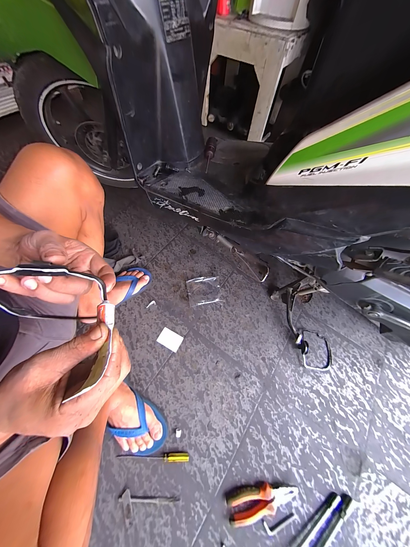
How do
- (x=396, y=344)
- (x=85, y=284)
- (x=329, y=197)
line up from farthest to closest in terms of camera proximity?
(x=396, y=344)
(x=329, y=197)
(x=85, y=284)

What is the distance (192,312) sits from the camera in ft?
2.037

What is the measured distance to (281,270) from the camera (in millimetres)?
717

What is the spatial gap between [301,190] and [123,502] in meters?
0.778

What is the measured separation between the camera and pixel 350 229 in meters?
0.271

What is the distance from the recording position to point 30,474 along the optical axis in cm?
20.9

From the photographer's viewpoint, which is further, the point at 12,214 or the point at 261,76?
the point at 261,76

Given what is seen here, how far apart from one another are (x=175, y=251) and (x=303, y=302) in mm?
548

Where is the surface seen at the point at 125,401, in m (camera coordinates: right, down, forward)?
(-0.202, 0.327, 0.439)

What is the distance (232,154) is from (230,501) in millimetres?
931

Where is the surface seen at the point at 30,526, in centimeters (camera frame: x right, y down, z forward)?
(-18.2, 26.4, 18.0)

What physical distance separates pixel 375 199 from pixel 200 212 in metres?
0.320

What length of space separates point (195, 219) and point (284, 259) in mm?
255

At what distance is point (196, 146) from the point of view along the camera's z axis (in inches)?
20.05

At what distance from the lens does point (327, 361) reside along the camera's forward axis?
0.574 metres

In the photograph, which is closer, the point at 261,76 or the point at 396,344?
the point at 396,344

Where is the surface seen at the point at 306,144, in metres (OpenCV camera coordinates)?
(0.153, -0.195, 0.260)

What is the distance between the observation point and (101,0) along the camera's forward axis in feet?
0.807

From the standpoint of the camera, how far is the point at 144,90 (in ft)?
1.207

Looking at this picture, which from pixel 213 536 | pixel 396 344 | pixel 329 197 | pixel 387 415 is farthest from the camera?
pixel 396 344

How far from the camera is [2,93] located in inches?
36.64

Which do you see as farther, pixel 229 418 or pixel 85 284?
pixel 229 418

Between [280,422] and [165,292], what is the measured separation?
0.536m
